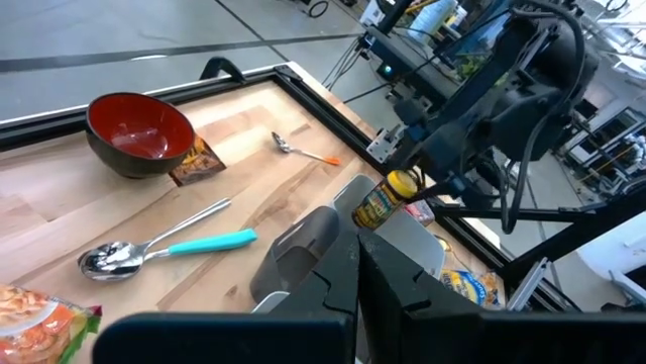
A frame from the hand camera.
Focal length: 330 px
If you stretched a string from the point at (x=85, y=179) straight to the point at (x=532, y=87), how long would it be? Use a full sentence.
As the crow flies, the point at (x=85, y=179) to the point at (x=532, y=87) is 19.9 inches.

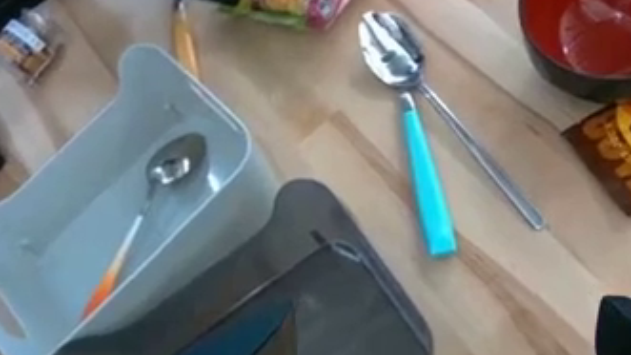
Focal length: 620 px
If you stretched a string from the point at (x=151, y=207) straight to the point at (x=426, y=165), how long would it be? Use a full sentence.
As the crow flies, the point at (x=151, y=207) to the point at (x=426, y=165) is 8.1 inches.

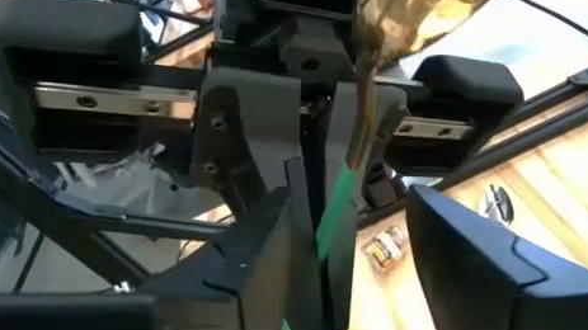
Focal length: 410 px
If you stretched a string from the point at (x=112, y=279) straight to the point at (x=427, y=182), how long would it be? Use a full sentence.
As the crow flies, the point at (x=112, y=279) to the point at (x=427, y=182) is 17.6 inches.

